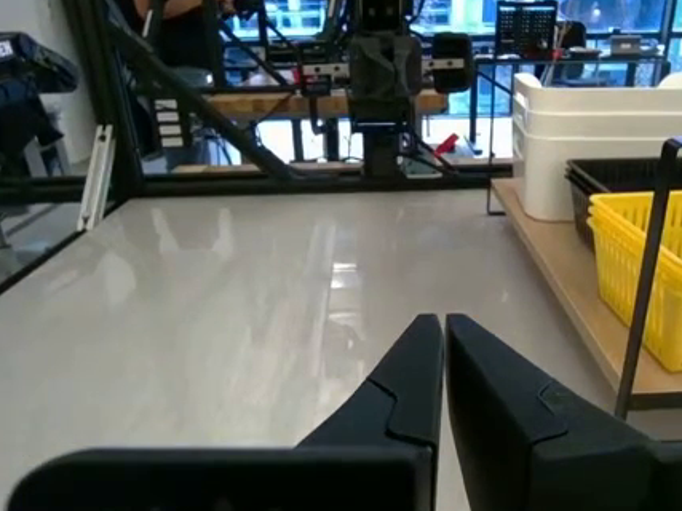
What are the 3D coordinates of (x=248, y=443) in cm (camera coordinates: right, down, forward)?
(-5.3, 11.0, 31.2)

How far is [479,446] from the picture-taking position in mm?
78

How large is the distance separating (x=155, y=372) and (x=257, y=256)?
17.8cm

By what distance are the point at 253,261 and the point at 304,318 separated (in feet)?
0.395

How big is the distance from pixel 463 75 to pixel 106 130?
0.481m

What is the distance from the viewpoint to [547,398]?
6.8 cm

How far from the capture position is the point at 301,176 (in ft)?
2.366

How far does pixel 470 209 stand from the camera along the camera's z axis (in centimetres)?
59.6

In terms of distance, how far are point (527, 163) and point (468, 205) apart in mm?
149

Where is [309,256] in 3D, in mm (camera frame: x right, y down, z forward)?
(-30, 1, 523)

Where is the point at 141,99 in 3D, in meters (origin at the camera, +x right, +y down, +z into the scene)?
(-0.274, -0.216, 0.757)

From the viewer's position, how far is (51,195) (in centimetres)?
72.2

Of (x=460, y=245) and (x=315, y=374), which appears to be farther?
(x=460, y=245)

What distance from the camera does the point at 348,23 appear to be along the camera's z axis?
551 millimetres

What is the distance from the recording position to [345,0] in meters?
0.534

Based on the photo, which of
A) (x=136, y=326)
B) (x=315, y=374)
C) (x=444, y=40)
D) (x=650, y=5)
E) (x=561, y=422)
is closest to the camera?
(x=561, y=422)

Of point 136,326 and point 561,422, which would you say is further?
point 136,326

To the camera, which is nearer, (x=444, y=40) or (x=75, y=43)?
(x=444, y=40)

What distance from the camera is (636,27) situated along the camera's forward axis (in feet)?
10.977

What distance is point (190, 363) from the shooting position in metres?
0.386

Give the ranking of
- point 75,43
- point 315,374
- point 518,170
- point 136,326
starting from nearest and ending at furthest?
point 315,374 → point 136,326 → point 518,170 → point 75,43

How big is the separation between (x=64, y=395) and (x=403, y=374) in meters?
0.354

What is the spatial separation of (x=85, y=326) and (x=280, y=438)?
0.711ft
